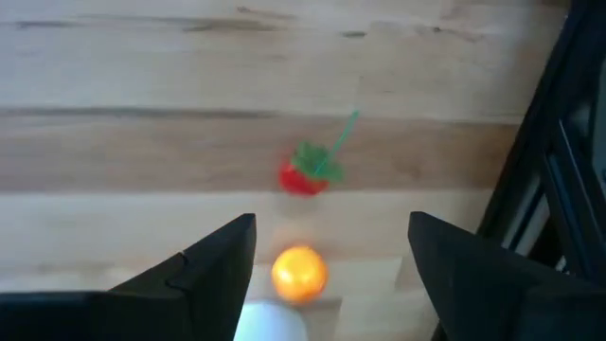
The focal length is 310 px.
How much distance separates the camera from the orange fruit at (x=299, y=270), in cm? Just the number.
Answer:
17.1
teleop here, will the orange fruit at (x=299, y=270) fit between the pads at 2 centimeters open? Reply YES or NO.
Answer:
NO
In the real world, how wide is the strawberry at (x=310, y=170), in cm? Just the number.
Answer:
3.1
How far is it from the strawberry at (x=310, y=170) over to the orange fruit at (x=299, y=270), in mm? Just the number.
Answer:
56
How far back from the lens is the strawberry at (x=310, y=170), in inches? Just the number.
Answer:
6.6
